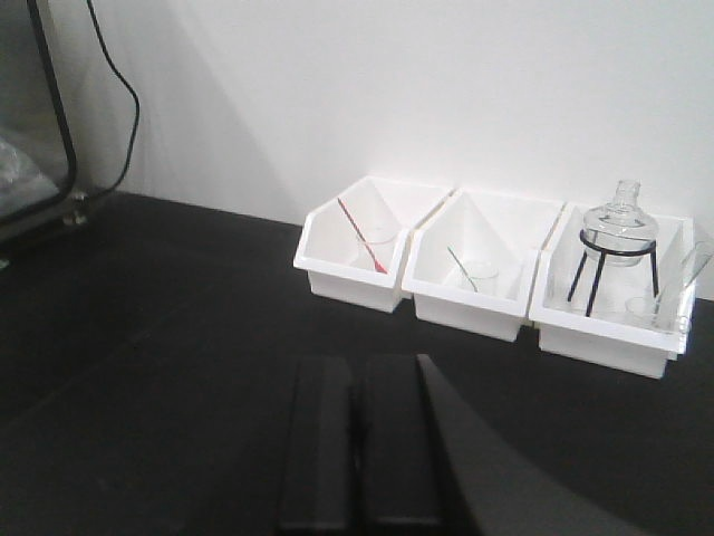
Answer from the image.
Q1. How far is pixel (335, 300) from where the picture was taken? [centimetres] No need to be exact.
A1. 76 cm

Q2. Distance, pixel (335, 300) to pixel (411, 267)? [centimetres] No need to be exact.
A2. 14 cm

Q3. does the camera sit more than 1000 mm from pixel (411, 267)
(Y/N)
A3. N

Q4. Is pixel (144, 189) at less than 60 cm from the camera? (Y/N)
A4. N

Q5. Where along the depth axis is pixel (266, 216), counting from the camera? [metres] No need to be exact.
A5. 1.04 m

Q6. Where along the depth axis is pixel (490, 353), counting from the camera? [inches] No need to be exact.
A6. 25 in

